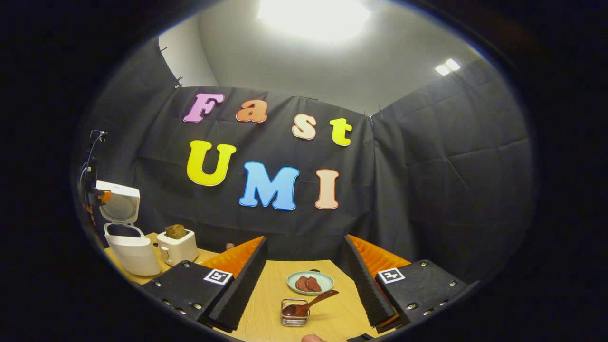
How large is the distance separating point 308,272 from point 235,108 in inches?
49.56

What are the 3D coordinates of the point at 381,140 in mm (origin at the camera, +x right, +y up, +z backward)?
(665, 317, -1179)

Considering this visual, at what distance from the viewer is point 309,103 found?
118.2 cm

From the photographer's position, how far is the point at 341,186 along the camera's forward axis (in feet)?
3.429

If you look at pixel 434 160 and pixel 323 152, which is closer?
pixel 434 160

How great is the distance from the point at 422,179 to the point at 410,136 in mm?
390

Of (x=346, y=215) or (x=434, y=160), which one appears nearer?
(x=434, y=160)

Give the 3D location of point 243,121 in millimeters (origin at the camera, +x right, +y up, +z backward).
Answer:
(-428, 410, -950)

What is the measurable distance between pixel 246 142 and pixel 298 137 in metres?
0.369

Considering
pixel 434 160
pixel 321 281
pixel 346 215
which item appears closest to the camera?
pixel 321 281

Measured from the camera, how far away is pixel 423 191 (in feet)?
2.349

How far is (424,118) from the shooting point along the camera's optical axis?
2.495 ft

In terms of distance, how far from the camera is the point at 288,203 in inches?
36.34

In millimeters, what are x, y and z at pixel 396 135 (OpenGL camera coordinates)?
(736, 342, -1035)

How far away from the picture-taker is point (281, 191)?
930mm

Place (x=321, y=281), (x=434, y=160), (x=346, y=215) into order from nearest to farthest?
(x=321, y=281), (x=434, y=160), (x=346, y=215)

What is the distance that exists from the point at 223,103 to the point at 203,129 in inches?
11.51

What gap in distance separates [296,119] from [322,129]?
0.726ft

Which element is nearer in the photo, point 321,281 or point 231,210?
point 321,281

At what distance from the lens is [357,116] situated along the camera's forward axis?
1.321 meters

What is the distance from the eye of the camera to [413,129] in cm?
86.7

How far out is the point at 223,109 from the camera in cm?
91.4

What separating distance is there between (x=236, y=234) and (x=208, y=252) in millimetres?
234
